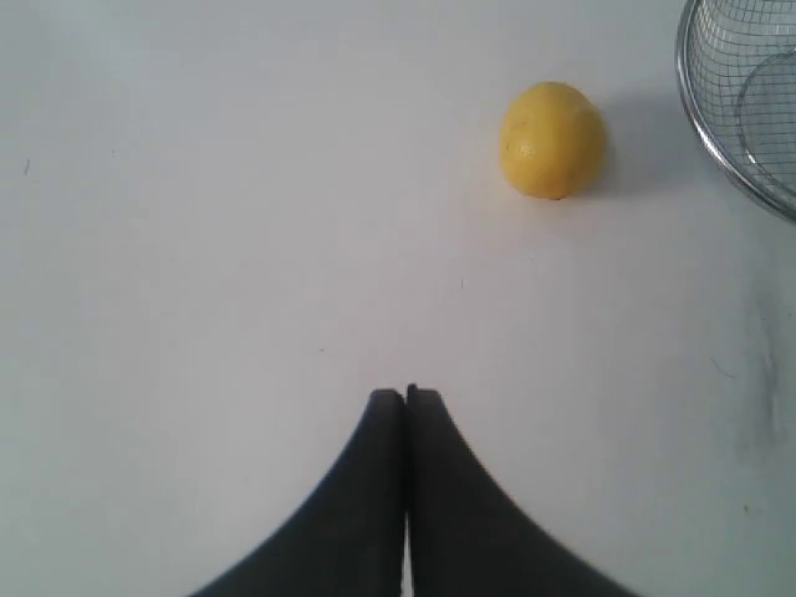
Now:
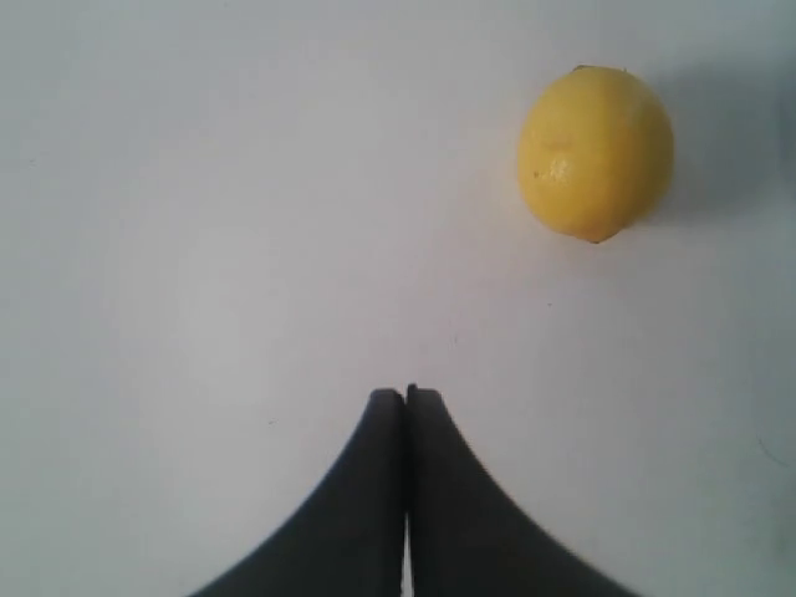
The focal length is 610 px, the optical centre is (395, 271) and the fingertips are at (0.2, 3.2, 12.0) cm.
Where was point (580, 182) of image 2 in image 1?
[538, 152]
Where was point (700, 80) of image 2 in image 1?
[630, 103]
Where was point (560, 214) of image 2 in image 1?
[526, 175]
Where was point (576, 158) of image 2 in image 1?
[532, 130]
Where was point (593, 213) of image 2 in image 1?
[550, 173]
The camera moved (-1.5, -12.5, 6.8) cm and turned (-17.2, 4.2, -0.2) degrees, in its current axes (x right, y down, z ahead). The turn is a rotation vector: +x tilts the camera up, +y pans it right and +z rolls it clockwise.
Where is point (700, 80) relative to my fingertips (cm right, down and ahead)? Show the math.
Match in image 1: (630, 103)
Lens distortion: small
With the camera's turn undone = (630, 103) rotated by (17.2, -4.2, 0.2) degrees = (610, -110)
Disparity in y = -110 - 80 = -190 px
Pixels from centre = -110 - 271 = -381 px
Depth = (focal length * move down - pixels from centre * move ahead) / disparity = (610 * (-12.5) - (-381) * 6.8) / (-190) = (-7625 - (-2590.8)) / (-190) = -5034.2 / (-190) = 26.5 cm
Right of the camera ≈ 13.1 cm
Down from the camera ≈ -8.2 cm
From the fingertips = (right, down, depth) - fingertips = (13.1, -8.2, 26.5) - (0.2, 3.2, 12.0) = (12.9, -11.4, 14.5) cm
Between the fingers? no
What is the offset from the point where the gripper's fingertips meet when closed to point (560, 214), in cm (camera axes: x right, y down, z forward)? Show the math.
Match in image 1: (526, 175)
Lens distortion: small
With the camera's turn undone = (526, 175) rotated by (17.2, -4.2, 0.2) degrees = (491, -25)
Disparity in y = -25 - 214 = -239 px
Pixels from centre = -25 - 271 = -296 px
Depth = (focal length * move down - pixels from centre * move ahead) / disparity = (610 * (-12.5) - (-296) * 6.8) / (-239) = (-7625 - (-2012.8)) / (-239) = -5612.2 / (-239) = 23.5 cm
Right of the camera = (x - centre x) * depth / focal length = (560 - 395) * 23.5 / 610 = 6.4 cm
Down from the camera = (y - centre y) * depth / focal length = (214 - 271) * 23.5 / 610 = -2.2 cm
From the fingertips = (right, down, depth) - fingertips = (6.4, -2.2, 23.5) - (0.2, 3.2, 12.0) = (6.2, -5.4, 11.5) cm
Between the fingers? no
